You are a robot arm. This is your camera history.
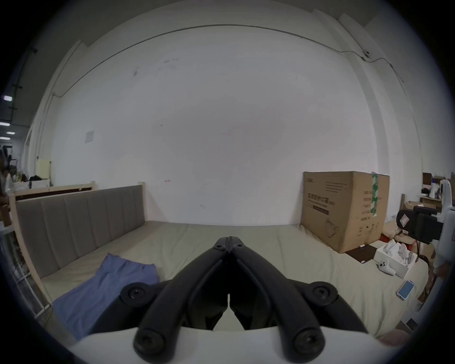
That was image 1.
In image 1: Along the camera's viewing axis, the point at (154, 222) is 1125 mm out.
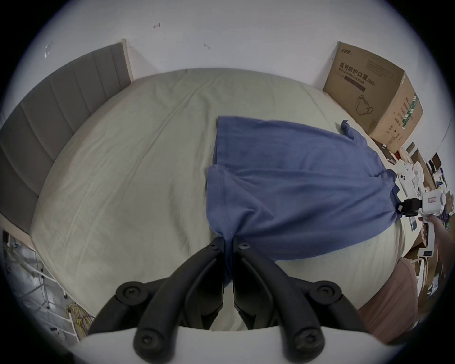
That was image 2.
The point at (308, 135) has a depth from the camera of 290 mm.
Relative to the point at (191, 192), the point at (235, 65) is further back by 492 mm.
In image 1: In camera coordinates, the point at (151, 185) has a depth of 1156 mm.
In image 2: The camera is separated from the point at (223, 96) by 387 mm.
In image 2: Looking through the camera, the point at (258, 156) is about 237 mm away.
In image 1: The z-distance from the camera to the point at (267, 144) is 1119 mm.
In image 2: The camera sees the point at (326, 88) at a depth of 703 mm.
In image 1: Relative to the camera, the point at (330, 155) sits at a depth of 1097 mm.
